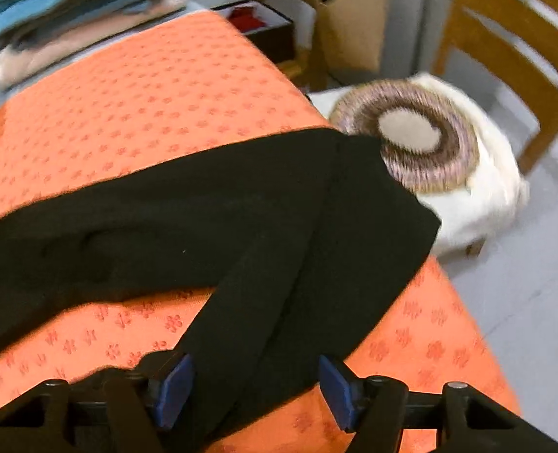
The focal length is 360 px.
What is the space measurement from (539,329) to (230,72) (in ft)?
3.849

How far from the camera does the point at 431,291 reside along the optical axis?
0.727ft

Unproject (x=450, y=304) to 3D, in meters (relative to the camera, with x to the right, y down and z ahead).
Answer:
(0.113, 0.048, 0.218)

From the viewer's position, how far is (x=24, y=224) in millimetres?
250

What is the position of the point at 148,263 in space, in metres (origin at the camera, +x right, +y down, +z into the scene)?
(-0.082, 0.022, 0.219)

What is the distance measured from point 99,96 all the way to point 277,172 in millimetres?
245

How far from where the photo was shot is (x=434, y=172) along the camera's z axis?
0.697m

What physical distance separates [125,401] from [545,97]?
2.777ft

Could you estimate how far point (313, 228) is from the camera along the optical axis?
240 mm

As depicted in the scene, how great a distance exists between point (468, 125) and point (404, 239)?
2.252 feet

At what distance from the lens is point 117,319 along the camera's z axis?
21.7cm

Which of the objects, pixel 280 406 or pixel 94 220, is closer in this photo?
pixel 280 406

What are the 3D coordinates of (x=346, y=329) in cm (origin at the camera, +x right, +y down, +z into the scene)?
(4.0, 6.0, 20.5)

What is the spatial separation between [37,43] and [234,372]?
1.672 ft

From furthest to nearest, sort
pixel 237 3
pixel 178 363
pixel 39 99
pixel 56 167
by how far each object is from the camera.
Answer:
1. pixel 237 3
2. pixel 39 99
3. pixel 56 167
4. pixel 178 363

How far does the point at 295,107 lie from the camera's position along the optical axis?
1.048 ft

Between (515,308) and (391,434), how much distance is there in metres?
1.197

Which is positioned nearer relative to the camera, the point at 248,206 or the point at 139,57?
the point at 248,206

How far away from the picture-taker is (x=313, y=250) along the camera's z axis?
233mm

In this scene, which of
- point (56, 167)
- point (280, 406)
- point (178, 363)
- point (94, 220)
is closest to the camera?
point (178, 363)

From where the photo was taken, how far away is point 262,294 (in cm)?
19.2

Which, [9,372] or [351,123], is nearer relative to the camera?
[9,372]

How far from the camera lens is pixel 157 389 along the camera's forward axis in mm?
87
